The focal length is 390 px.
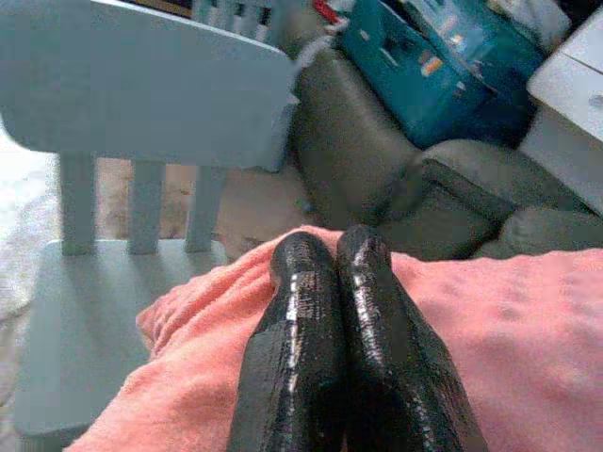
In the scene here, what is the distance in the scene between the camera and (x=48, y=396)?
462mm

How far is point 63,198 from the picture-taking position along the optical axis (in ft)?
1.784

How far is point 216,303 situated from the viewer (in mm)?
119

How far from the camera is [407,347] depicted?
0.061m

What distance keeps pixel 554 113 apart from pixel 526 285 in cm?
79.2

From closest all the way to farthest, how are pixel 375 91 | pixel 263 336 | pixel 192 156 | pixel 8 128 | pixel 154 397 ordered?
1. pixel 263 336
2. pixel 154 397
3. pixel 8 128
4. pixel 192 156
5. pixel 375 91

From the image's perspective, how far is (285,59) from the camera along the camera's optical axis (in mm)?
544

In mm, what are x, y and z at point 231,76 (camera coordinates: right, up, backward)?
(-103, 202, -526)

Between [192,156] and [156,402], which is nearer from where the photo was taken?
[156,402]

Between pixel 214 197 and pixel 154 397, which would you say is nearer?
pixel 154 397

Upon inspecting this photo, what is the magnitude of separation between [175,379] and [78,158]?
52.4cm

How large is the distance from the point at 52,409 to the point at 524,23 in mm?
1109

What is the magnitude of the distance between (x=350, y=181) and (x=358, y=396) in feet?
3.148

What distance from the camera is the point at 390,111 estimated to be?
1.001m

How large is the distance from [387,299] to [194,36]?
1.662 feet

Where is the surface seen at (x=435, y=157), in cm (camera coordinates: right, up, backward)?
(26.7, 13.6, -79.2)

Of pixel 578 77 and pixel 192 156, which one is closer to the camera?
pixel 192 156

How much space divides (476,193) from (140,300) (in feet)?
2.041

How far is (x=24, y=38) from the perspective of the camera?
1.365 feet

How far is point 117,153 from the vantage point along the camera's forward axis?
1.730 ft

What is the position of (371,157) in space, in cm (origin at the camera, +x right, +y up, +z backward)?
(16.1, 16.3, -94.8)

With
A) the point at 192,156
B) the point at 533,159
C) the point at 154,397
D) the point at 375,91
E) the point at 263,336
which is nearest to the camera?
the point at 263,336

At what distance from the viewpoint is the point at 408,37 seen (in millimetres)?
954
